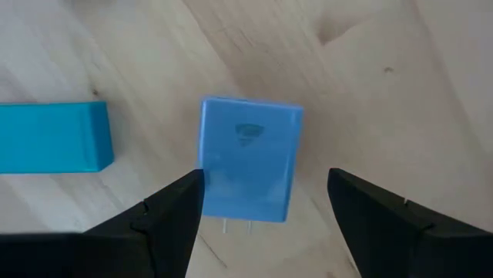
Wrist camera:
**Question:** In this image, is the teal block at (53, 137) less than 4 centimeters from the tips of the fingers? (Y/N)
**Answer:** N

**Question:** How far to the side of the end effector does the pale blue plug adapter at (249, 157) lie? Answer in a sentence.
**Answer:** Laterally, the pale blue plug adapter at (249, 157) lies away from the gripper tips by 0.9 centimeters to the left.

